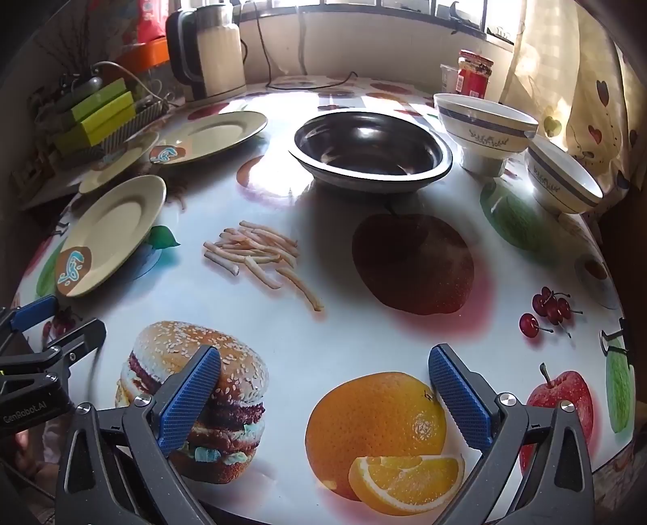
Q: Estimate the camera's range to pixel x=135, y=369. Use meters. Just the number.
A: 0.11
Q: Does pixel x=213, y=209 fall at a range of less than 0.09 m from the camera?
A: No.
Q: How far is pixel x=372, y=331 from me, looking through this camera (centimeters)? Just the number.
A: 12
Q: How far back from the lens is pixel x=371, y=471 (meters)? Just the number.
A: 0.08
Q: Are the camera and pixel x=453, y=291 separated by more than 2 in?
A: Yes.
